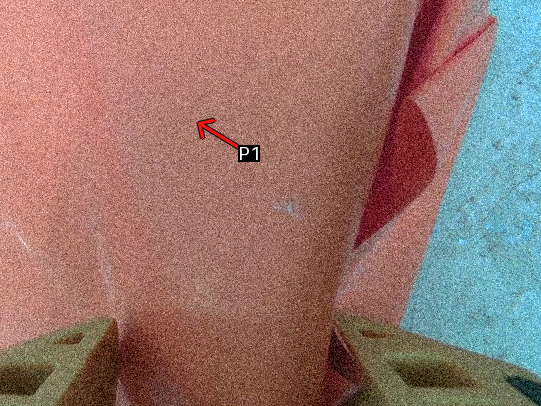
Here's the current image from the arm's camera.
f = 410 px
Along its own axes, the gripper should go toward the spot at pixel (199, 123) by 1 centimetre to the left and 5 centimetres up.
